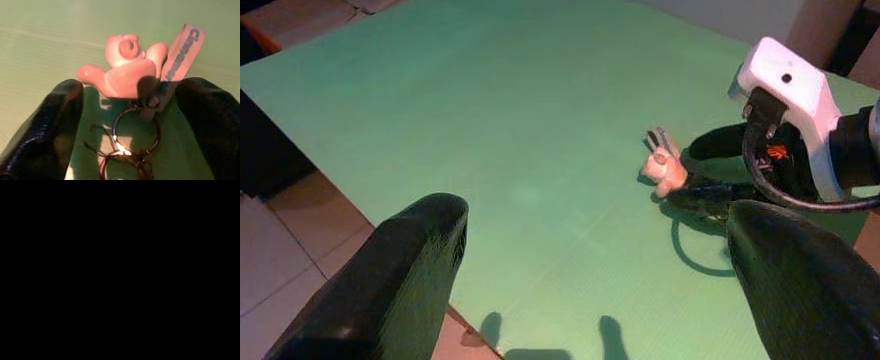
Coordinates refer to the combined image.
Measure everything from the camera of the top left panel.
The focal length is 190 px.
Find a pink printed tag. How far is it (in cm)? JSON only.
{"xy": [182, 51], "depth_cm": 10.7}
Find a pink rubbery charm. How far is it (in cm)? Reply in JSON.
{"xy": [123, 68], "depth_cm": 9.4}
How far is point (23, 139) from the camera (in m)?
0.059
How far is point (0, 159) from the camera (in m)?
0.057
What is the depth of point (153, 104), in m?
0.105
